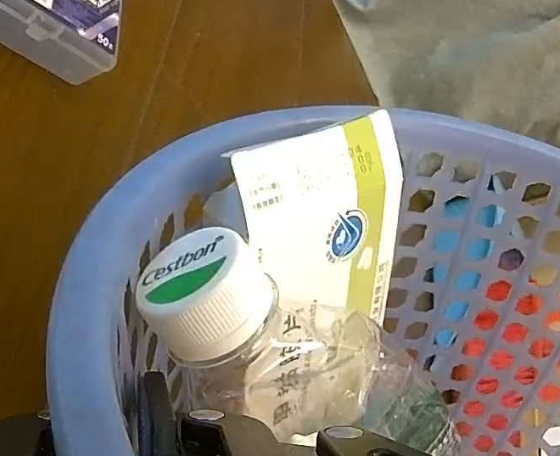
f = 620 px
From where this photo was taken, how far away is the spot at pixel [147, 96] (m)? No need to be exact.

0.36m

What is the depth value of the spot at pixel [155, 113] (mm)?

363mm

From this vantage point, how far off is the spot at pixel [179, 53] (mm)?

401mm

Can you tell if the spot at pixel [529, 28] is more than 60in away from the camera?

no

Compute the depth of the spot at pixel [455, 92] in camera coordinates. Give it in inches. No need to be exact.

28in

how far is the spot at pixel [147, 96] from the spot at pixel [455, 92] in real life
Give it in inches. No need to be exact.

18in

